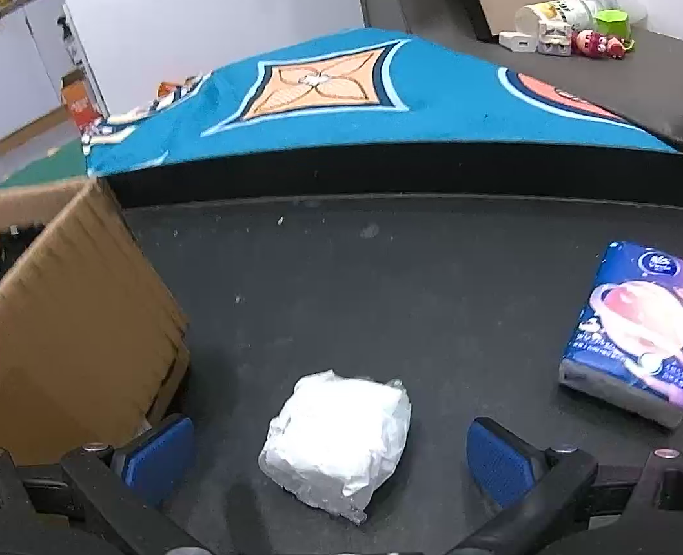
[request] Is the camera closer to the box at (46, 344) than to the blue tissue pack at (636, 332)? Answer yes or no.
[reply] yes
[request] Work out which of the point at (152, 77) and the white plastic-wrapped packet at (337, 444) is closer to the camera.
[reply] the white plastic-wrapped packet at (337, 444)
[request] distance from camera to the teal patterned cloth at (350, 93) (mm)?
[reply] 412 mm
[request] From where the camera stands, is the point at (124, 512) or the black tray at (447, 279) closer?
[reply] the point at (124, 512)
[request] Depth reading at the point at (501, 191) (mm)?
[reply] 246 mm
